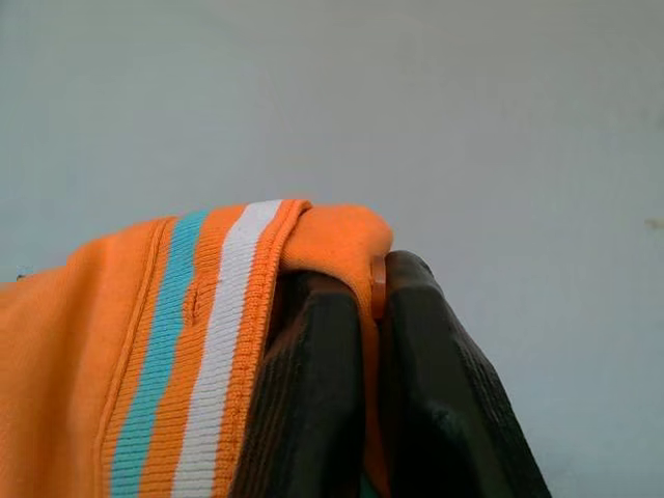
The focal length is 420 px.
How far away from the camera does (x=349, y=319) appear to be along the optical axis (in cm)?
6.6

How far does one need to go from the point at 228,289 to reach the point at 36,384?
0.156 feet

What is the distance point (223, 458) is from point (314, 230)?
0.04 metres

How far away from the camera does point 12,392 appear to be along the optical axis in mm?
87

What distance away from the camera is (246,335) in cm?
7.6

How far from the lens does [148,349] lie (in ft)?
0.29

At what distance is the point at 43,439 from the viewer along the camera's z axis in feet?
0.28

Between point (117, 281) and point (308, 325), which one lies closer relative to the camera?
point (308, 325)

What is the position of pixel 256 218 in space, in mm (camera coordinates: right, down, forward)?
(-17, -6, 95)

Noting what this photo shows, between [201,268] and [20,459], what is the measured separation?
5.1cm

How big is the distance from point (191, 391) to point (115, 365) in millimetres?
24

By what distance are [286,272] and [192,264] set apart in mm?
25

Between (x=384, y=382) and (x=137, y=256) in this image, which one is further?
(x=137, y=256)

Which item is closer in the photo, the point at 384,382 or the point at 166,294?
the point at 384,382

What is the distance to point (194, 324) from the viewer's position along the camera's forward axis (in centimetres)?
8.5

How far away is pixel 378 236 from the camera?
0.09 meters

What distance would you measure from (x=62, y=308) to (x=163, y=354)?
0.03m

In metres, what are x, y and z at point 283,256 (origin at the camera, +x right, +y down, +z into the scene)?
(-0.010, 0.002, 0.083)

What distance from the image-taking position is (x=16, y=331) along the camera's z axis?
0.09m

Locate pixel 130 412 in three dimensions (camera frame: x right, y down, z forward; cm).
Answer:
(-3.9, 3.2, 8.0)

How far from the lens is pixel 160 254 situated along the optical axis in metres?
0.10
